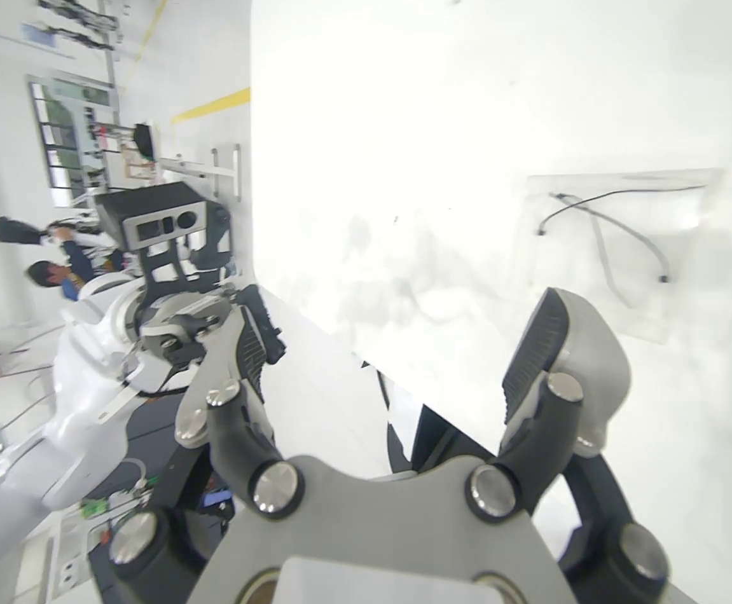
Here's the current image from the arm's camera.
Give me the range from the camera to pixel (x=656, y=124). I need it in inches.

6.2in

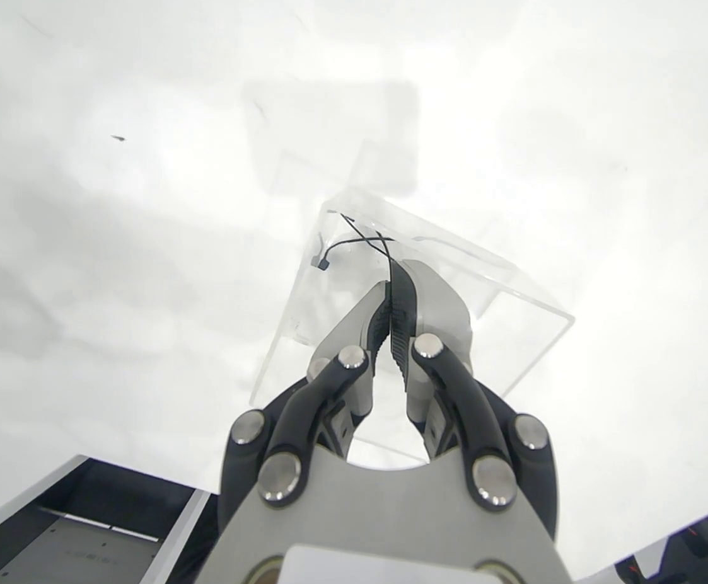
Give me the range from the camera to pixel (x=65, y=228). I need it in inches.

5.8in

